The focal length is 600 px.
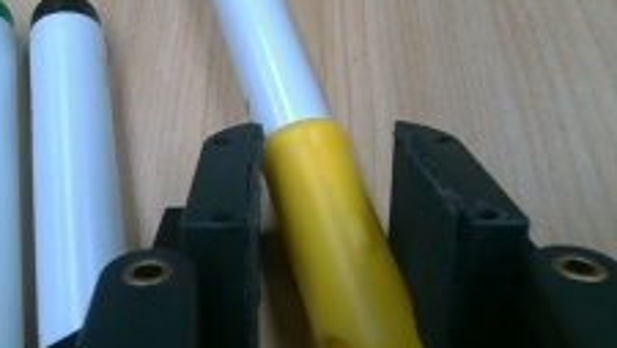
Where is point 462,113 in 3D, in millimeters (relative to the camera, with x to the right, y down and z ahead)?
(32, -13, 126)

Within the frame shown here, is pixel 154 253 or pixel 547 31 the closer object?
pixel 154 253

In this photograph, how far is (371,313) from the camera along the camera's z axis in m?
0.080

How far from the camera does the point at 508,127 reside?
0.125 metres

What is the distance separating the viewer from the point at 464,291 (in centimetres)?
7.0

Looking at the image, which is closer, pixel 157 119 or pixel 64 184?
pixel 64 184

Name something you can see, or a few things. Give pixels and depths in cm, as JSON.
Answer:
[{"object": "yellow cap", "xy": [333, 231], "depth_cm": 8.6}, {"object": "black-tipped marker", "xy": [69, 160], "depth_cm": 10.2}]

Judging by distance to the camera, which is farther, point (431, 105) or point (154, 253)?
point (431, 105)

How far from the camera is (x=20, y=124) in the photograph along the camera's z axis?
0.379ft

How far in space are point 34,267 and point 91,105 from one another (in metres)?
0.030

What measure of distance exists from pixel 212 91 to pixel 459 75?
0.054 metres

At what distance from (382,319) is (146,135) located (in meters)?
0.065

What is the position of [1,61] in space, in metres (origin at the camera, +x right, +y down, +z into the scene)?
(-0.060, -0.022, 0.112)

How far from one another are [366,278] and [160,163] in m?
0.054

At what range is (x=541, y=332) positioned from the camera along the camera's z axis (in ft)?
0.209

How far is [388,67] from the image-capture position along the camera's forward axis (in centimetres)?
13.1

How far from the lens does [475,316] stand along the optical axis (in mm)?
71

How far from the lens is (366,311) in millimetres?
80
